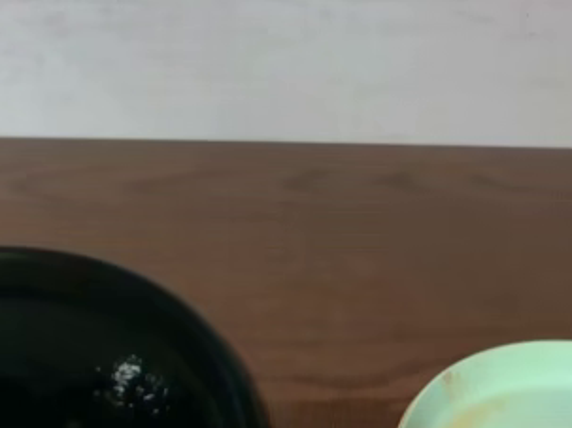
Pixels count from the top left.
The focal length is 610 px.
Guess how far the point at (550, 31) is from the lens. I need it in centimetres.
approx. 56.4 cm
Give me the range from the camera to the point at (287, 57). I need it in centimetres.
approx. 57.3 cm
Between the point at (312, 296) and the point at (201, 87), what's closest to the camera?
the point at (312, 296)
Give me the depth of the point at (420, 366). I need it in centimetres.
approx. 34.4 cm
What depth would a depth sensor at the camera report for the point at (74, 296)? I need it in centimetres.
approx. 37.3 cm
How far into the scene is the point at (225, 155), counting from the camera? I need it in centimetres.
approx. 58.3 cm
